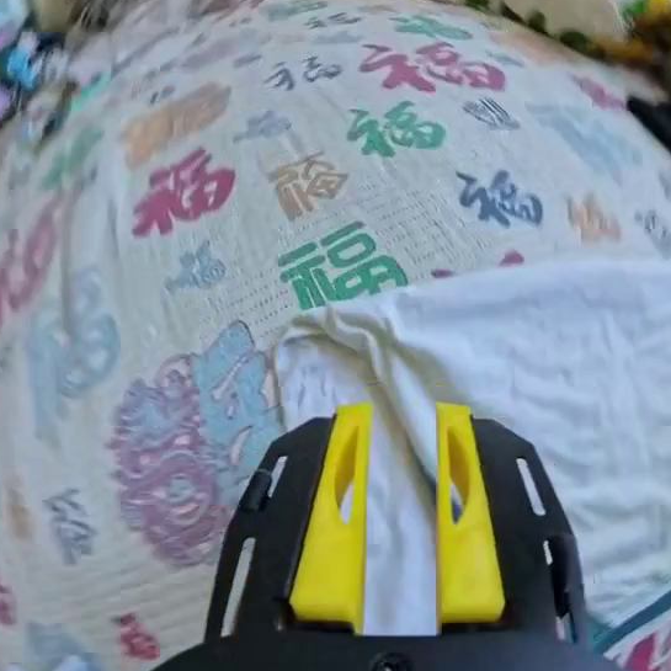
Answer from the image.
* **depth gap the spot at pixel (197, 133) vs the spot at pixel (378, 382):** 0.189 m
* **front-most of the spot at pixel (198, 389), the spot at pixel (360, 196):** the spot at pixel (198, 389)
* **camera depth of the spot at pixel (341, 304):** 0.304 m
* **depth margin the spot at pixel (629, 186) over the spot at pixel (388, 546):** 0.124 m
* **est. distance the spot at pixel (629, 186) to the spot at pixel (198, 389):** 0.584 m
